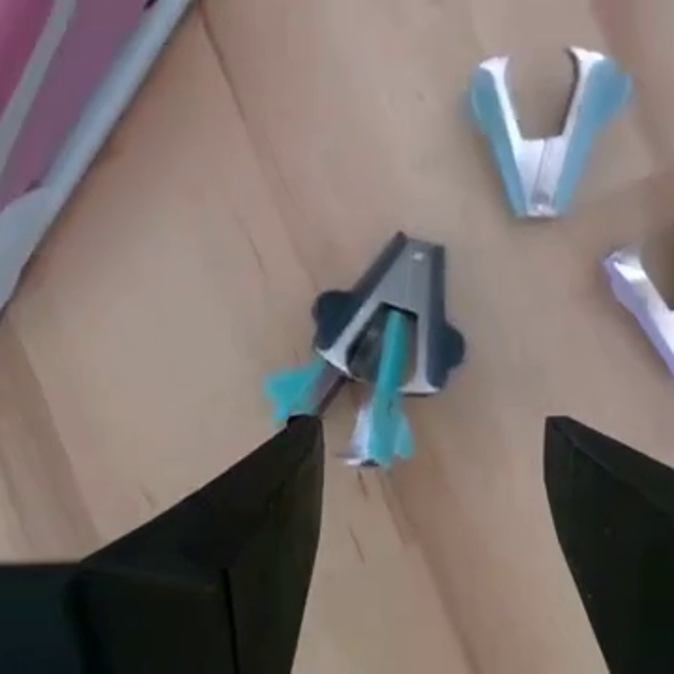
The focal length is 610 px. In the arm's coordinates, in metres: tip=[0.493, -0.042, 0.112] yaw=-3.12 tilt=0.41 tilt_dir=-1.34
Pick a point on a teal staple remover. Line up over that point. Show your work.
Teal staple remover: at (388, 345)
Where the gripper would land: (439, 410)
Offset right in the picture ≈ -0.017 m
Offset up in the picture ≈ 0.022 m
Picture right, in the arm's axes = (cos(yaw), sin(yaw)) = (cos(-3.12), sin(-3.12)) = (-1.000, -0.022)
Picture up, in the arm's axes = (-sin(yaw), cos(yaw)) = (0.022, -1.000)
Move = offset right · picture right + offset up · picture up = -0.017 · (-1.000, -0.022) + 0.022 · (0.022, -1.000) = (0.017, -0.022) m
Target = tip + move = (0.493, -0.042) + (0.017, -0.022) = (0.510, -0.064) m
Length of the move = √(0.017² + (-0.022)²) = 0.028 m
Lined up before the move (within 0.02 m)? 0.028 ≥ 0.02, so no
